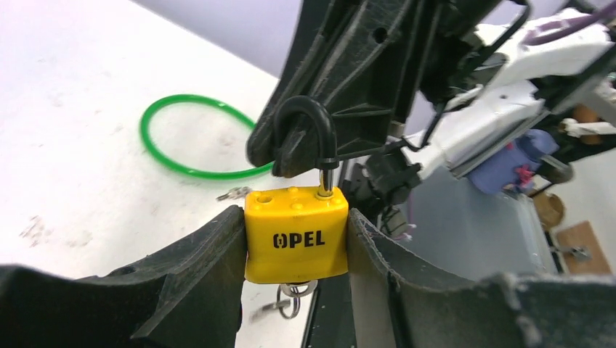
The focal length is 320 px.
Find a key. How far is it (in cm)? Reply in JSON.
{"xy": [234, 195], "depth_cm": 50.0}
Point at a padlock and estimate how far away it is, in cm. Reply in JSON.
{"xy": [296, 215], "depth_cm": 12.8}
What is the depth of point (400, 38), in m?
0.162
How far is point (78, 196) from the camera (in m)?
0.400
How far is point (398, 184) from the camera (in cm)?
48.0
